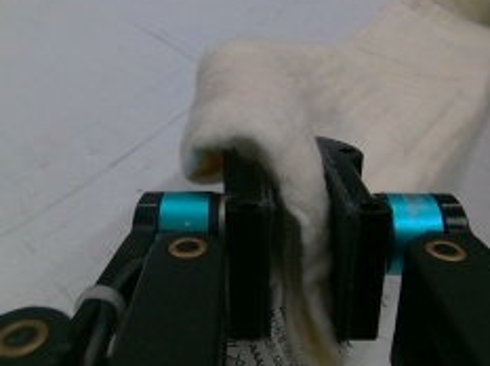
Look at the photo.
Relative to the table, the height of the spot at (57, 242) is zero millimetres.
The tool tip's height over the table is fifty-eight millimetres.
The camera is one hundred forty-four millimetres above the table.
